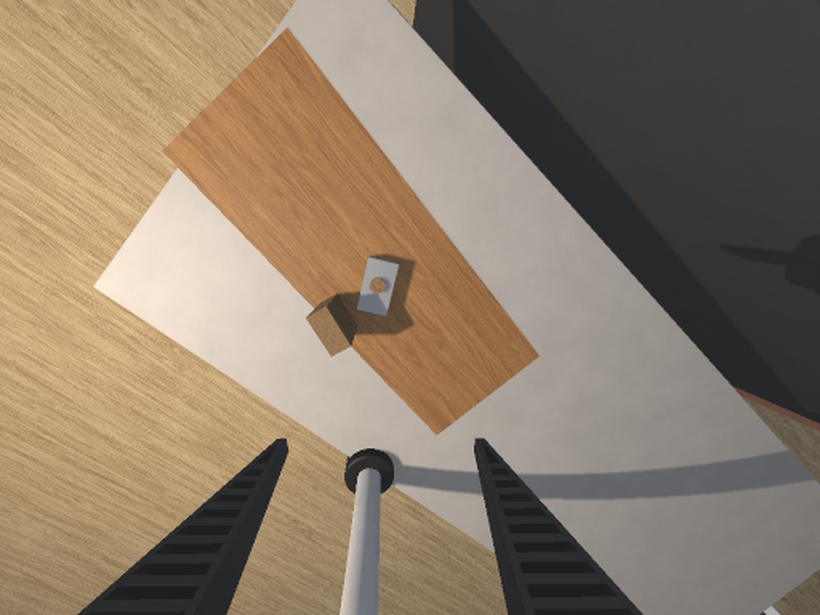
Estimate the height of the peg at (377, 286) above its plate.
0.8 centimetres
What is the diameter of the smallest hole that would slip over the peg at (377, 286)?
2.3 centimetres
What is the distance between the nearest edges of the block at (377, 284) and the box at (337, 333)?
1.8 centimetres
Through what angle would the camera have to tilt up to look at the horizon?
76°
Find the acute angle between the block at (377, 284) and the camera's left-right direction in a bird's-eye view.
76°
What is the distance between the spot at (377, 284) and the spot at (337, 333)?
9.6 centimetres
